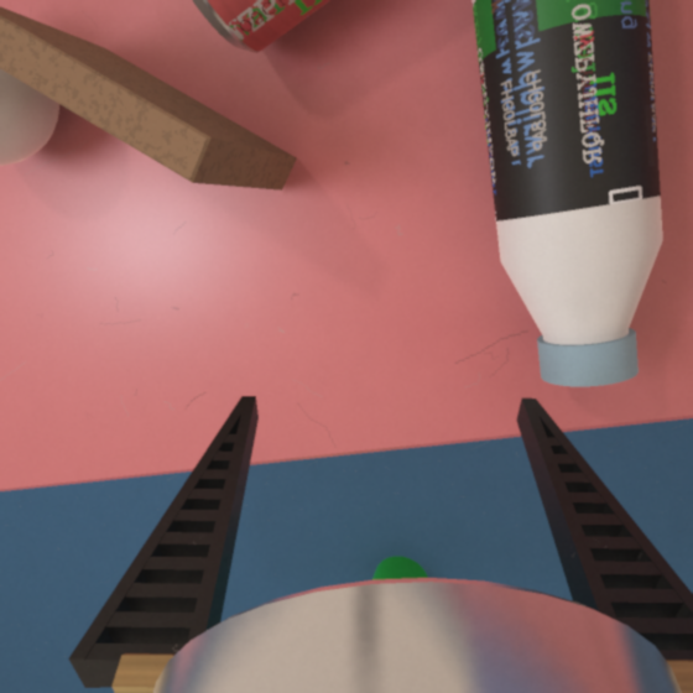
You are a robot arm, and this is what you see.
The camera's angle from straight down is 20°.
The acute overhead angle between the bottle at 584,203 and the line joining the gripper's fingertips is 80°.
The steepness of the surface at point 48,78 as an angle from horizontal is 0°.
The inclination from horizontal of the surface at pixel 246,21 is 65°.
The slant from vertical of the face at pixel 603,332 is 63°.
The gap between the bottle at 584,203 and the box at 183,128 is 3 in.
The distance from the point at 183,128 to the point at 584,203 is 4 in.
